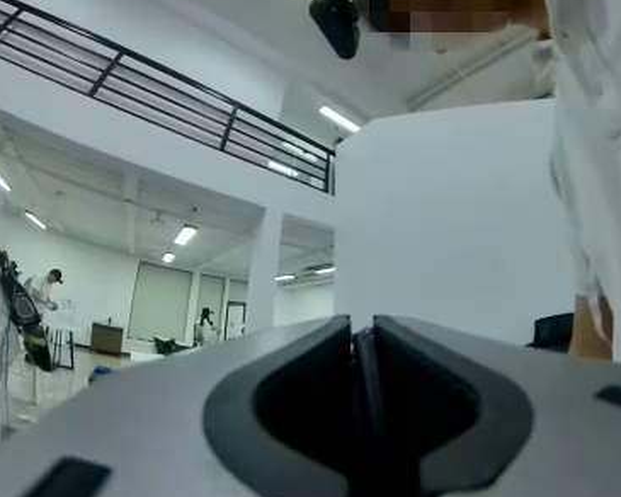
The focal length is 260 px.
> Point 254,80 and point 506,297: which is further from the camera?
Point 254,80
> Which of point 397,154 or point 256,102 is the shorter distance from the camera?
Point 397,154
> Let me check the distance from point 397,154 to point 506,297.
Around 181 centimetres
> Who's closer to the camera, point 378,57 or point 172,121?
Point 172,121
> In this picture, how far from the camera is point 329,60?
Around 380 centimetres
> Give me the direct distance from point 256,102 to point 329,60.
Around 182 centimetres
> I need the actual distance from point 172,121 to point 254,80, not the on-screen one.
Around 146 centimetres
